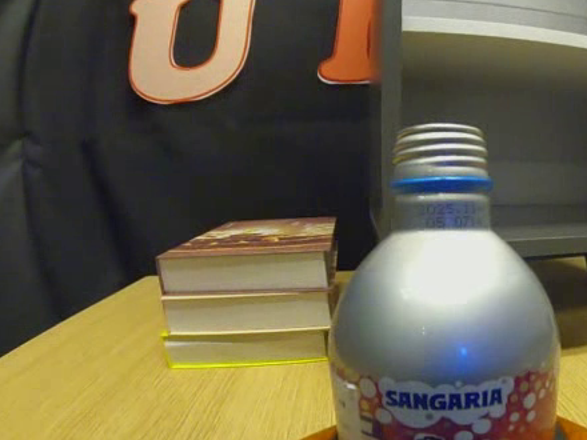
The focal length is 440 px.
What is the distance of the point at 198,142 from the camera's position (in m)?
0.807

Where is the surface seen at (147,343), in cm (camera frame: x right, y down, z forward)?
(-19.1, 16.3, 49.0)

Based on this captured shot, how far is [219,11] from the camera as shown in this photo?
0.776 meters

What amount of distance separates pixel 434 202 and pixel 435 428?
0.199 feet

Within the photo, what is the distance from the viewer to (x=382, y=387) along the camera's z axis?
0.085 metres

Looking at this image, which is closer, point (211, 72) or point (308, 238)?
point (308, 238)

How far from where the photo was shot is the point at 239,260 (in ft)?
1.358

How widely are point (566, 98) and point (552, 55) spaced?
0.813 feet

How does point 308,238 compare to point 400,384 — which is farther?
point 308,238

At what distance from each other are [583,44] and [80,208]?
0.950 m

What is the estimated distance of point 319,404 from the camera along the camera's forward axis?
0.331m

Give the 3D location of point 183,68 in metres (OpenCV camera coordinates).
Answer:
(-0.244, -0.337, 0.802)

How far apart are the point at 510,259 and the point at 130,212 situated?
0.872 meters

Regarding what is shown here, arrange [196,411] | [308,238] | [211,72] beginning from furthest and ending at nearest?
1. [211,72]
2. [308,238]
3. [196,411]

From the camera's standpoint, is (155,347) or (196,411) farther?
(155,347)

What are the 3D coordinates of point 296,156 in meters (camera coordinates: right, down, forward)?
(0.002, -0.130, 0.779)

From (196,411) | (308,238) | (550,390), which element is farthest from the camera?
(308,238)

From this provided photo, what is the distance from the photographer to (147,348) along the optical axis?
0.475 meters

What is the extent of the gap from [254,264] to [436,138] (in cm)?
32.8

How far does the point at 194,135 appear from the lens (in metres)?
0.807

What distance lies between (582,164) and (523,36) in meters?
0.346

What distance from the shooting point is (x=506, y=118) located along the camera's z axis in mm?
530

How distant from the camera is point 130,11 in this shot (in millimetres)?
814
